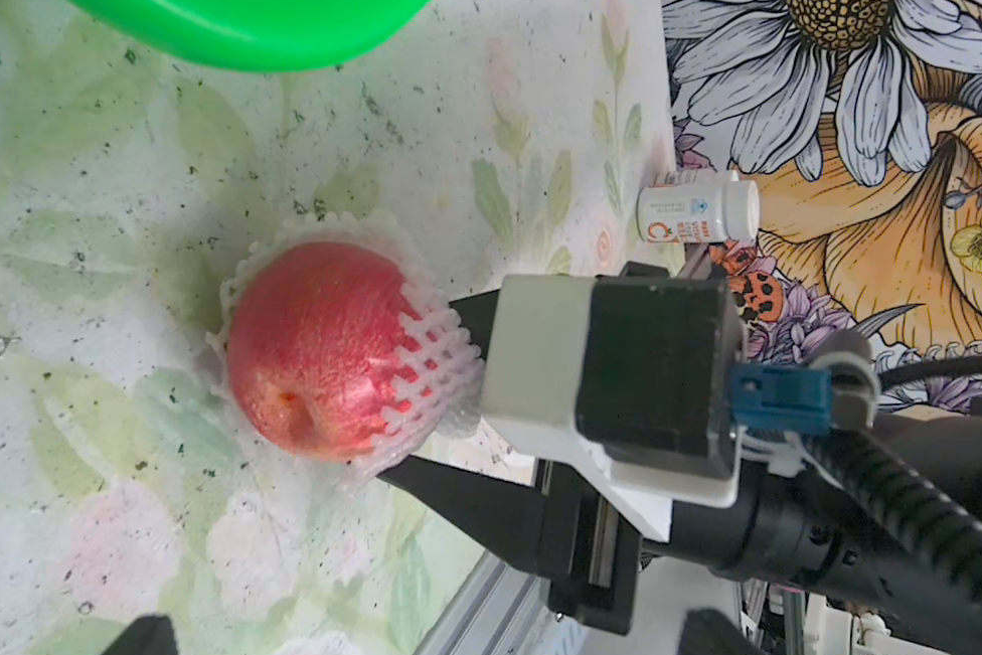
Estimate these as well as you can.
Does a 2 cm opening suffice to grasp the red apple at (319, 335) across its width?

No

